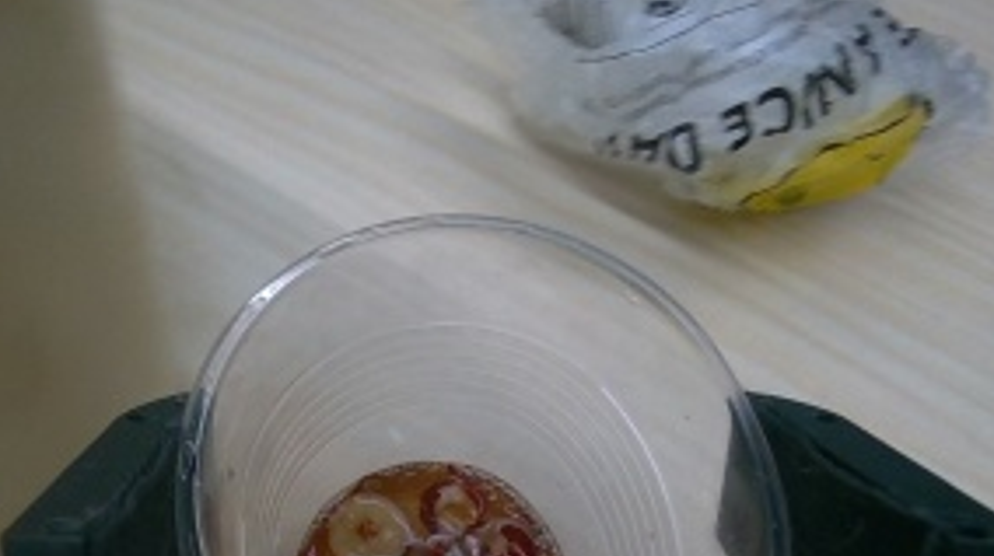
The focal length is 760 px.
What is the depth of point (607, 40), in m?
0.186
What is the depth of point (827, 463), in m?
0.082
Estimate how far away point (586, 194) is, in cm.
23.5
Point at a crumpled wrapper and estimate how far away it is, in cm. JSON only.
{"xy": [729, 82], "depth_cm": 18.6}
